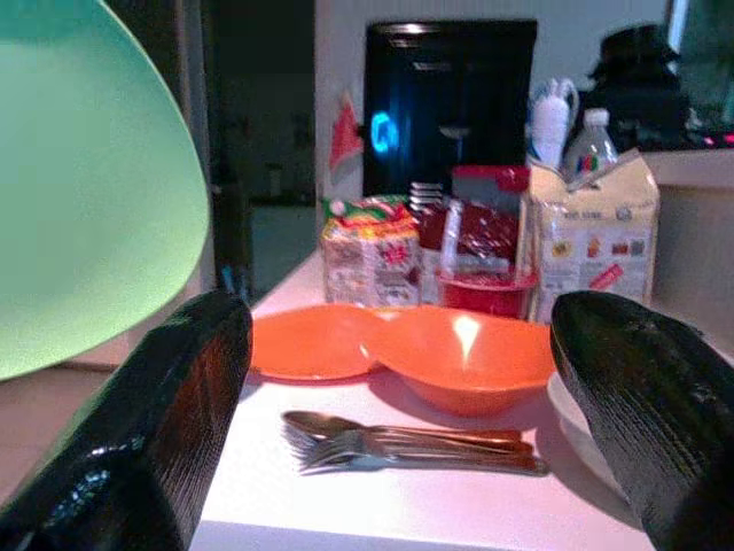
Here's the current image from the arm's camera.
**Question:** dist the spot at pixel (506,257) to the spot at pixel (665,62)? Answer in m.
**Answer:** About 0.716 meters.

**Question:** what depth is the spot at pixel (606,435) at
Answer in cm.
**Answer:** About 8.4 centimeters.

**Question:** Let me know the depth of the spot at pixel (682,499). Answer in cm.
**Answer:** About 6.5 centimeters.

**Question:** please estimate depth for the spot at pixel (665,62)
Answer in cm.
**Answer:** About 100.8 centimeters.

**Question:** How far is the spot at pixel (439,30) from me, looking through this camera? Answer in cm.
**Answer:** About 80.7 centimeters.

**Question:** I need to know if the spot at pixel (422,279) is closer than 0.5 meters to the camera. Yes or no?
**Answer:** No.

